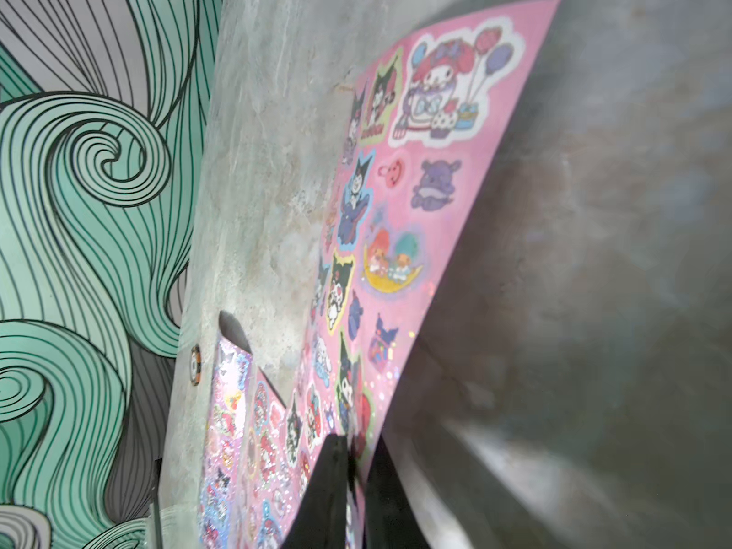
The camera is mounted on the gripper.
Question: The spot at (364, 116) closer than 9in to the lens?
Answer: Yes.

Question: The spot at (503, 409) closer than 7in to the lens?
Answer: Yes.

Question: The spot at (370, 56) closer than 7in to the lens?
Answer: Yes.

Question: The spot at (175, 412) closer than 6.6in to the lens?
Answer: No.

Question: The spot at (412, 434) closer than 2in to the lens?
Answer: No.

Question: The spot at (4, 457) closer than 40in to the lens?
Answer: Yes.

